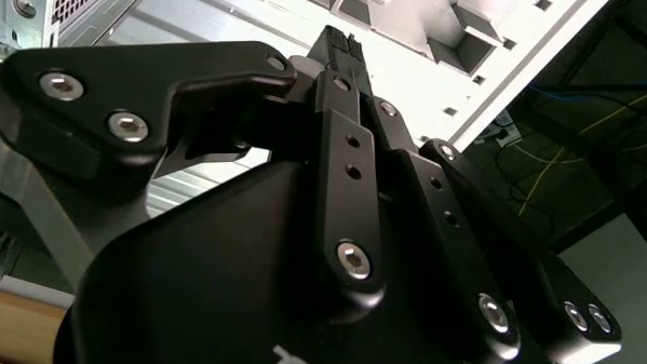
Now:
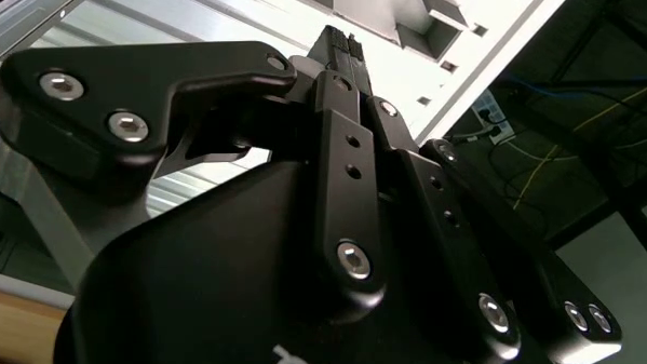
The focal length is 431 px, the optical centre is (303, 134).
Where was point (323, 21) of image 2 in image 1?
[356, 34]
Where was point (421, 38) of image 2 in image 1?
[452, 51]
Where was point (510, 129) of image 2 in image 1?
[517, 131]
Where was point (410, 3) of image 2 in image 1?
[443, 18]
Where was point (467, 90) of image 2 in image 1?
[493, 101]
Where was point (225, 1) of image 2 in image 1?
[257, 14]
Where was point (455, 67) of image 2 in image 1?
[482, 79]
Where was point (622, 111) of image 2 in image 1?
[629, 115]
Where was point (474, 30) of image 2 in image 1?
[503, 44]
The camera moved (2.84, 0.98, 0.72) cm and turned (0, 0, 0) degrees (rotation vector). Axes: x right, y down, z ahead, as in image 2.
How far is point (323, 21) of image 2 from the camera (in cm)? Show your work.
Match in image 1: (356, 34)
Lens distortion: small
Corrected for the turn = (356, 34) rotated by (0, 0, 0) degrees = (356, 34)
Parallax in x = 356 - 323 = 33 px
Pixels from centre = 356 - 303 = 53 px
Depth = (focal length × move right - pixels from centre × move ahead) / parallax = (431 × 2.84 - 53 × 0.72) / 33 = (1224.04 - 38.16) / 33 = 1185.88 / 33 = 35.9 cm
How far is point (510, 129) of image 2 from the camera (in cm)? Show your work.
Match in image 1: (517, 131)
Lens distortion: small
Corrected for the turn = (517, 131) rotated by (0, 0, 0) degrees = (517, 131)
Parallax in x = 517 - 510 = 7 px, too small to triangulate
Depth ≈ 140.7 cm
